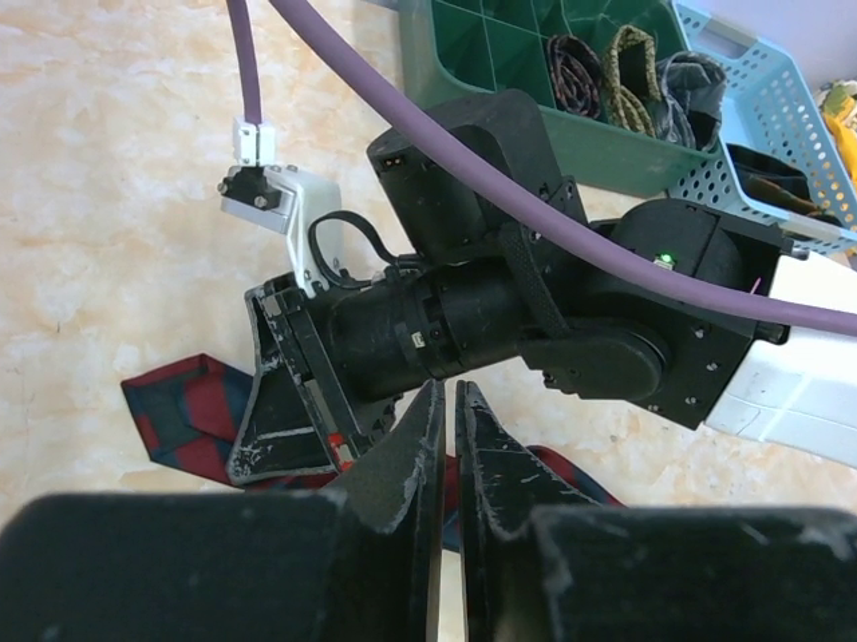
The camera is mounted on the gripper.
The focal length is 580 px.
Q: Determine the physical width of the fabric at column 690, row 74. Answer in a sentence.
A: The true width of the fabric at column 690, row 74 is 59 millimetres.
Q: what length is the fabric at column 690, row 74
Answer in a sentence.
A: The span of the fabric at column 690, row 74 along its longest direction is 91 millimetres.
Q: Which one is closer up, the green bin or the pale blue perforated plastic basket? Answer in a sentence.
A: Of the green bin and the pale blue perforated plastic basket, the lower depth value goes to the green bin.
